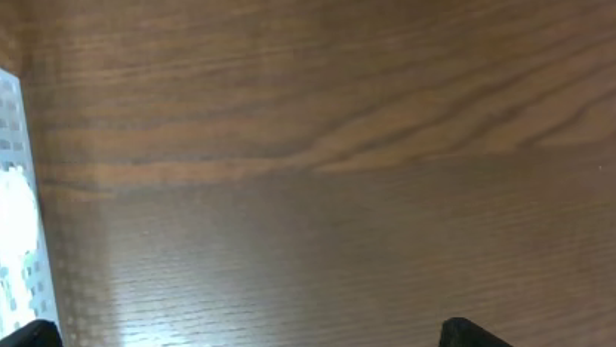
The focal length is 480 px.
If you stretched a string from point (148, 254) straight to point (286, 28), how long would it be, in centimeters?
18.4
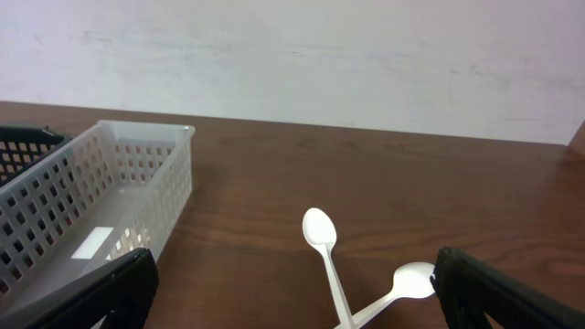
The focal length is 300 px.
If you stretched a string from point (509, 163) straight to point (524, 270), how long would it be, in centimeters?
28.4
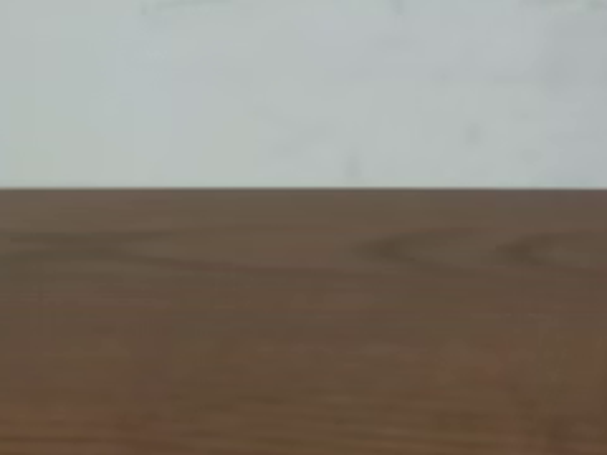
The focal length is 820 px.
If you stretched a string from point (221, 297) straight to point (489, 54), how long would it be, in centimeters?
25.3
